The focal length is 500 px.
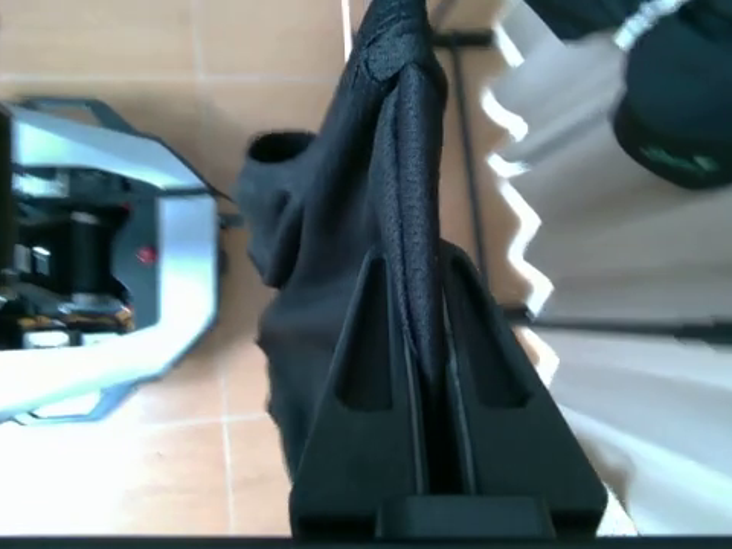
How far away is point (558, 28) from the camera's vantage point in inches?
26.81

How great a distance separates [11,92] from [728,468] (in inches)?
60.66

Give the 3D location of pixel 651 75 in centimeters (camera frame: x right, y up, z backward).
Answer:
(34.4, 24.0, -57.5)

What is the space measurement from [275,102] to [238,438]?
823 mm

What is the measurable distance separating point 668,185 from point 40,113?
1118 millimetres

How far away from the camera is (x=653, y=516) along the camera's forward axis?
35.70 inches

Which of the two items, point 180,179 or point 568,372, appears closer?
point 180,179

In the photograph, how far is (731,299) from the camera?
2.300 ft

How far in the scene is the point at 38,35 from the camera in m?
1.112

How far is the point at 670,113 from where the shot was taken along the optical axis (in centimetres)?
59.5

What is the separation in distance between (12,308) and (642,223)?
45.95 inches

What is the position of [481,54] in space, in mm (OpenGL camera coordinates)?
(312, 601, -1319)

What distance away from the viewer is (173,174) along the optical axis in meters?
0.915

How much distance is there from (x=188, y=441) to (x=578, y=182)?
1062 millimetres

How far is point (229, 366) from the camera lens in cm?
116.1

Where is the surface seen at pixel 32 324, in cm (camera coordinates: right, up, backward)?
(-64.5, -9.6, -94.7)

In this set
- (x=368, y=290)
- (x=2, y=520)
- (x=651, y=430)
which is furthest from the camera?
(x=2, y=520)

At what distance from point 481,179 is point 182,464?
1.019 m

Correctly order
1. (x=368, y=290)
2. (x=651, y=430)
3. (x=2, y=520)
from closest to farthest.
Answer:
(x=368, y=290), (x=651, y=430), (x=2, y=520)

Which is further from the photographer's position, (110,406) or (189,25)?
(189,25)

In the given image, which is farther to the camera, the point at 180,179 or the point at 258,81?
the point at 258,81

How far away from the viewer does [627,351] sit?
3.187ft

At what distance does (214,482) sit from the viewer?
44.83 inches
